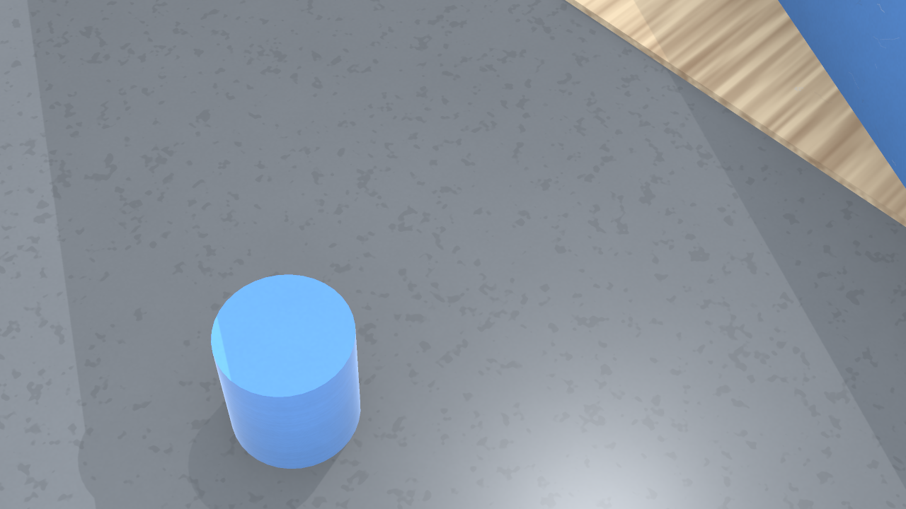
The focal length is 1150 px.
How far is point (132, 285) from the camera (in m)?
0.230
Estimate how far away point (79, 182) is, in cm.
24.5
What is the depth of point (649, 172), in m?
0.252
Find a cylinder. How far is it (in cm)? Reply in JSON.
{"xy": [289, 370], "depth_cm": 18.9}
